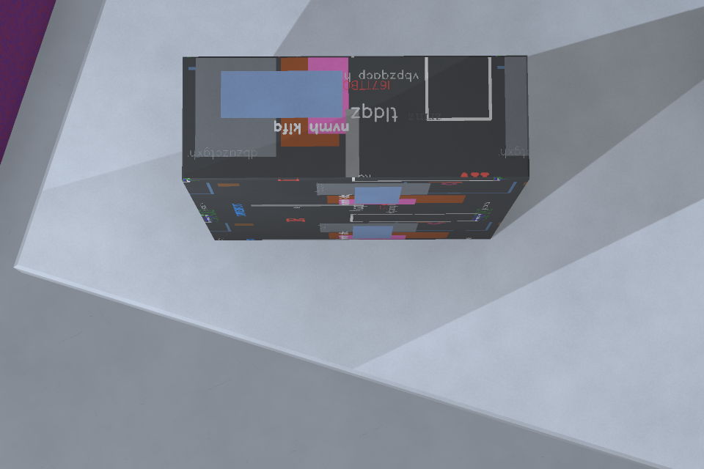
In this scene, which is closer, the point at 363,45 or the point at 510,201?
the point at 510,201

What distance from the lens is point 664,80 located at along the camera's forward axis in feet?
3.365

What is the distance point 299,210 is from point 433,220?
0.077m

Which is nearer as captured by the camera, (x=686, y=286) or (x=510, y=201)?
(x=510, y=201)

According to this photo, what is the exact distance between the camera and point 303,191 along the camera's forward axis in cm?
83.7

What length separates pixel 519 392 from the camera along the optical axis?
1.004 m

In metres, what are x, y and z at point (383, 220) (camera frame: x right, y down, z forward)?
(0.016, -0.007, 0.937)

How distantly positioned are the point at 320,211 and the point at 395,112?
10.9 centimetres

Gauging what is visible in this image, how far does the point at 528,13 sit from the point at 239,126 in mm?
278

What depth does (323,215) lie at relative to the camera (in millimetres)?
917

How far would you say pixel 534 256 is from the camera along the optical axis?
101.3 centimetres

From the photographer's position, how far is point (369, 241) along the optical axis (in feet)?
3.325

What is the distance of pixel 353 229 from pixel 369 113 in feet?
0.554

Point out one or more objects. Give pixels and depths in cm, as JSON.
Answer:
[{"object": "box", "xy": [355, 145], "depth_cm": 80.4}]

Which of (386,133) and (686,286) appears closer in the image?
(386,133)

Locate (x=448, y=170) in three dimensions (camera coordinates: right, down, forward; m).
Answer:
(0.041, -0.027, 0.803)

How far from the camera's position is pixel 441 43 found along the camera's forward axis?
102.7 centimetres

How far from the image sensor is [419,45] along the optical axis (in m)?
1.027
